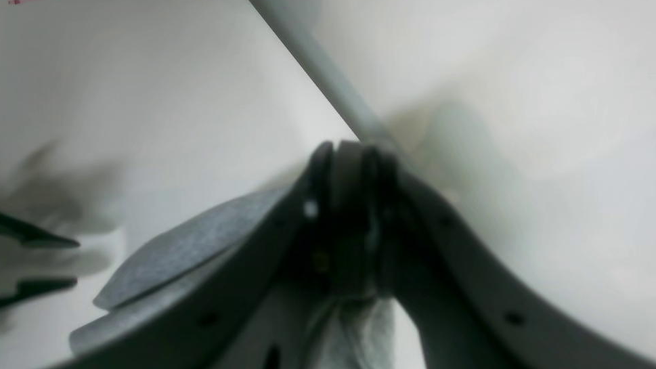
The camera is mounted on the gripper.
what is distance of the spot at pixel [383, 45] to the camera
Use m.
~0.593 m

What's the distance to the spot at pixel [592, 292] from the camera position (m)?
~0.484 m

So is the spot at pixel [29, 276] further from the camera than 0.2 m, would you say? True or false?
True

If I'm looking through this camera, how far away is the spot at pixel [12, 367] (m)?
~0.370 m

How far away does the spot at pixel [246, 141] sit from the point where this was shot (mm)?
~562 mm

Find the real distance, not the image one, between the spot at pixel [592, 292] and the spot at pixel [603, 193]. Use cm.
~15.2 cm

